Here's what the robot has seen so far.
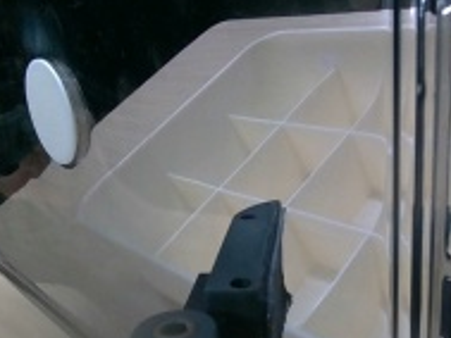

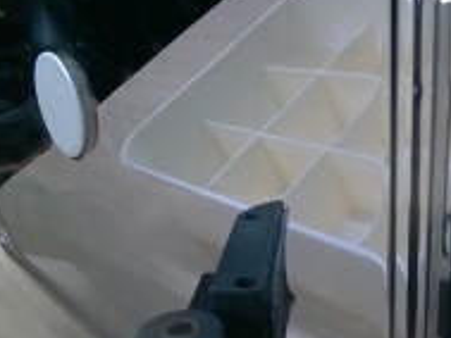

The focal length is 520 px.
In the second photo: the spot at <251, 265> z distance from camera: 8.0cm.
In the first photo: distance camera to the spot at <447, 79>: 6.6cm.
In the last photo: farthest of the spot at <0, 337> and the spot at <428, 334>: The spot at <0, 337>.
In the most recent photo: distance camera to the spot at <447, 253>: 7.0cm.
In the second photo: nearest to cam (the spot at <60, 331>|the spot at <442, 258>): The spot at <442, 258>.
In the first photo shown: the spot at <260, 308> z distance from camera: 7.3cm.
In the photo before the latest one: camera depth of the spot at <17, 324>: 40.7cm.
